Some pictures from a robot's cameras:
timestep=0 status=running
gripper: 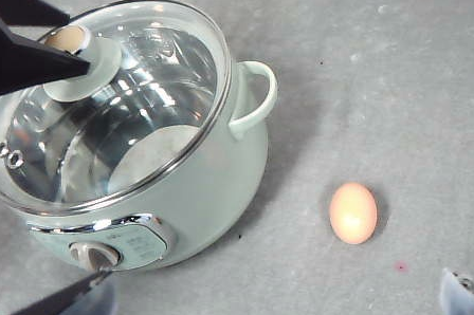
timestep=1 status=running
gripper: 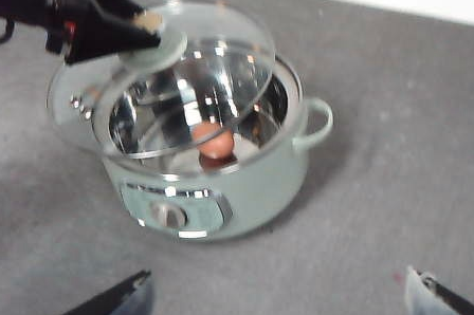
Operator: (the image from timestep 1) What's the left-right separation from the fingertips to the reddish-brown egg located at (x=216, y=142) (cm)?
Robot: 8.2 centimeters left
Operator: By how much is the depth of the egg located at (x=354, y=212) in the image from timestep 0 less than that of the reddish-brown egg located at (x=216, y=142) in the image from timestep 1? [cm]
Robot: 12.4 centimeters
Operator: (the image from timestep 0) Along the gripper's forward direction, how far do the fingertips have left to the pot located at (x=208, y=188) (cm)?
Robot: 25.6 centimeters
